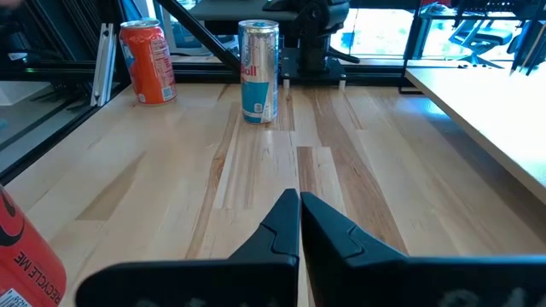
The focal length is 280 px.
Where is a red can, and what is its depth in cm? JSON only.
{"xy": [142, 41], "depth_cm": 39.6}
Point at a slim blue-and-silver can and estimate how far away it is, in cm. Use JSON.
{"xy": [258, 31], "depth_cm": 34.1}
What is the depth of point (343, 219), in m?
0.078
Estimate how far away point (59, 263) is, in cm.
19.7
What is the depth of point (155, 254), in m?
0.228
